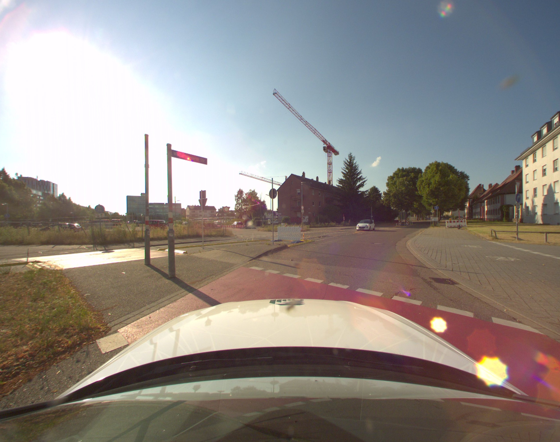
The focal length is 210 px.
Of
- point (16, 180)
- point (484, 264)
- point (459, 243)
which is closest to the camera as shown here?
point (484, 264)

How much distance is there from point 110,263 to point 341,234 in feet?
58.7

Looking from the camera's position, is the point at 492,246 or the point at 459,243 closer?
the point at 492,246

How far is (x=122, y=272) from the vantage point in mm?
6254

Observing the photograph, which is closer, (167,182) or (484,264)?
(167,182)

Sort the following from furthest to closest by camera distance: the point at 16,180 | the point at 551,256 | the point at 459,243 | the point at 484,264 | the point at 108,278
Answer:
the point at 16,180, the point at 459,243, the point at 551,256, the point at 484,264, the point at 108,278

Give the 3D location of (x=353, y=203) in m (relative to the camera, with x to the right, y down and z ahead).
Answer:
(17.30, -4.11, 52.35)

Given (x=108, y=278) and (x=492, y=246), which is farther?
(x=492, y=246)

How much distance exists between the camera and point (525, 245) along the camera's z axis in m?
10.8

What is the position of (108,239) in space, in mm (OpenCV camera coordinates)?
(-12375, 1375, 14773)

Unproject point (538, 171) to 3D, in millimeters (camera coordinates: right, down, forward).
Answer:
(38164, -7089, 31415)

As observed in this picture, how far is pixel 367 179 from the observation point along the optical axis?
2088 inches

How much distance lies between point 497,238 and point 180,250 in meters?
19.5

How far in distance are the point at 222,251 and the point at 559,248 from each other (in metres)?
15.6

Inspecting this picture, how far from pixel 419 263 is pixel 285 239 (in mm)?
9332

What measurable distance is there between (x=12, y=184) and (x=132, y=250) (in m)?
61.1

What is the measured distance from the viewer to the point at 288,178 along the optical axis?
2123 inches

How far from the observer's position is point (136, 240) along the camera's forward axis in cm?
1562

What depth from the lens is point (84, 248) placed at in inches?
502

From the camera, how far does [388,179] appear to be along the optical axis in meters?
72.0

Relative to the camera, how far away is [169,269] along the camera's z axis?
584cm

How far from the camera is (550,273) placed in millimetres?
5634

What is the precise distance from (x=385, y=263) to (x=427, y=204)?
38047 millimetres
